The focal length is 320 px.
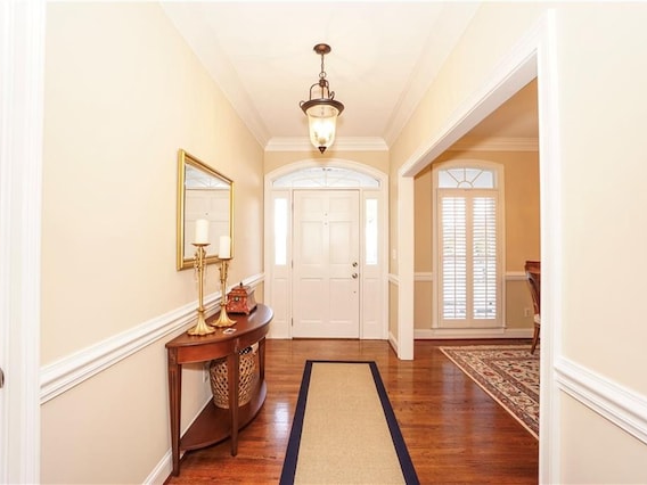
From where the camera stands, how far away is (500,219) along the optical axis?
444 cm

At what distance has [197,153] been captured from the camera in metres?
2.21

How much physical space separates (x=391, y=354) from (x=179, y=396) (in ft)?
8.69

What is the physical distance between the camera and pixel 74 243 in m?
1.18

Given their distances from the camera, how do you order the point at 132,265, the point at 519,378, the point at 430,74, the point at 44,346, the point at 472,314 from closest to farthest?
1. the point at 44,346
2. the point at 132,265
3. the point at 430,74
4. the point at 519,378
5. the point at 472,314

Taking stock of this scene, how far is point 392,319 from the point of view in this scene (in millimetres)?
4217

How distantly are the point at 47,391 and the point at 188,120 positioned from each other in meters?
1.60

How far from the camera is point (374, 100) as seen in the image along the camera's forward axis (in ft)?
10.3

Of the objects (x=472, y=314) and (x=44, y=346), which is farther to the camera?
(x=472, y=314)

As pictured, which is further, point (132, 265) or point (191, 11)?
point (191, 11)

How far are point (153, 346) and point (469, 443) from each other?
2.09m

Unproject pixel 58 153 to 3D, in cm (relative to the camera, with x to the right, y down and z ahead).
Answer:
(-89, -30, 110)

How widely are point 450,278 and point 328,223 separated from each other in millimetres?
1877

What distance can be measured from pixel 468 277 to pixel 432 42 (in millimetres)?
3240

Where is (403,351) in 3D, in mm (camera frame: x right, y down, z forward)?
(933, 1256, 3687)

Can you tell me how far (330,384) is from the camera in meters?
3.02

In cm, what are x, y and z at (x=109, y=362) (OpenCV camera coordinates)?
(-89, 50, 136)

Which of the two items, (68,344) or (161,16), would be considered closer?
(68,344)

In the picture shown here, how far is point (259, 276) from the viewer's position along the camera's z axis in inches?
162

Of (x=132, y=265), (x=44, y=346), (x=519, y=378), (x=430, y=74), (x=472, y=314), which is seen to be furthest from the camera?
(x=472, y=314)

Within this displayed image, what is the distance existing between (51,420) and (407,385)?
2.67 m

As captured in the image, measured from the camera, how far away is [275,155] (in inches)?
175

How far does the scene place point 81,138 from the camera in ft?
3.93
